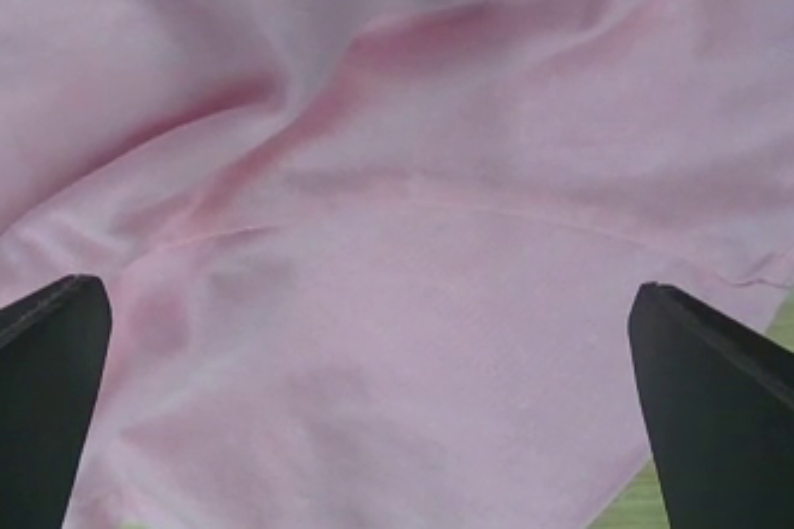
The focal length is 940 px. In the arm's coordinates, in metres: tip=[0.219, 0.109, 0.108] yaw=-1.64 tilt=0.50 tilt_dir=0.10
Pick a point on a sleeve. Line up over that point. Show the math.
Sleeve: at (423, 401)
Where the gripper would land: (403, 116)
Offset right in the picture ≈ 0.007 m
Offset up in the picture ≈ -0.089 m
Picture right, in the arm's axes = (cos(yaw), sin(yaw)) = (cos(-1.64), sin(-1.64)) = (-0.069, -0.998)
Picture up, in the arm's axes = (-sin(yaw), cos(yaw)) = (0.998, -0.069)
Move = offset right · picture right + offset up · picture up = 0.007 · (-0.069, -0.998) + (-0.089) · (0.998, -0.069) = (-0.089, -0.001) m
New position = tip + move = (0.219, 0.109) + (-0.089, -0.001) = (0.130, 0.108) m
Distance to move = √((-0.089)² + (-0.001)²) = 0.089 m
Already lined up (within 0.02 m)? 0.089 ≥ 0.02, so no
